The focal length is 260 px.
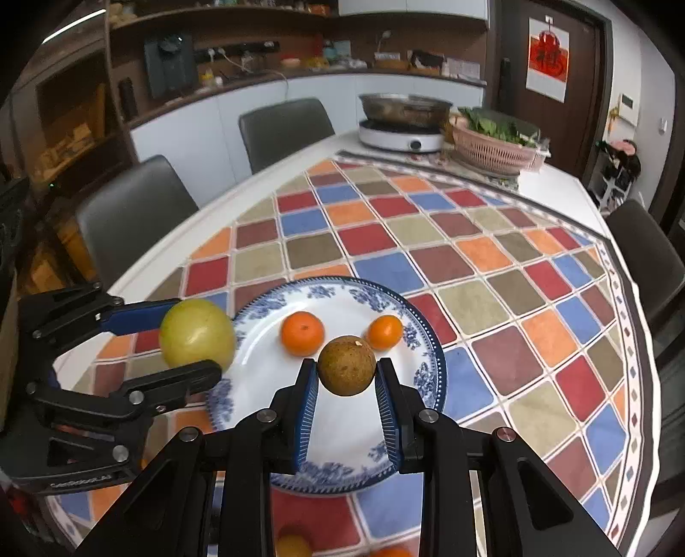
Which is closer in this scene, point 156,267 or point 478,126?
point 156,267

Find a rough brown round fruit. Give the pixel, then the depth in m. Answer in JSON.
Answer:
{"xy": [346, 365], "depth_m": 0.111}

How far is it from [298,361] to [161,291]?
241 mm

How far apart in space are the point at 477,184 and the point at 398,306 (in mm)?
412

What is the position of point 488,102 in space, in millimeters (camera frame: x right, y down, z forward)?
(953, -1295, 1225)

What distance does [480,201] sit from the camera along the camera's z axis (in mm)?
436

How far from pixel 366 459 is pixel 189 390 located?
13.6 centimetres

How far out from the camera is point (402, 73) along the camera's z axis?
1.267 m

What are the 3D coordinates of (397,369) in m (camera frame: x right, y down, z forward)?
(0.045, 0.065, 0.226)

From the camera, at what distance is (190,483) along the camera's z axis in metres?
0.045

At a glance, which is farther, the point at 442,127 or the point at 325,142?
the point at 325,142

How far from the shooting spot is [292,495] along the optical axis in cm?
15.8

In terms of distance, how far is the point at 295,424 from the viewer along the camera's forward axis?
0.075 metres

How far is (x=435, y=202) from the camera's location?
0.428m

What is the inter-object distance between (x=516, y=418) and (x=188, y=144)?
3.803 ft

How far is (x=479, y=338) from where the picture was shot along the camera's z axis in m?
0.246

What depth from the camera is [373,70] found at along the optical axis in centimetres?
134.3

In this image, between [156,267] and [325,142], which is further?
[325,142]
